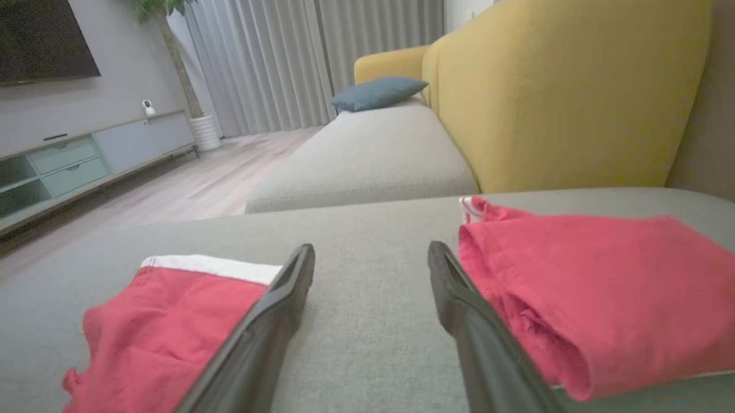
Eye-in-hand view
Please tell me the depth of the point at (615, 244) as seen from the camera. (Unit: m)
About 0.21 m.
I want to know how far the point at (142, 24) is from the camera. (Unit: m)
About 2.72 m.
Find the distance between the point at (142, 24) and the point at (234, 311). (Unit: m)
Looks like 3.95 m.
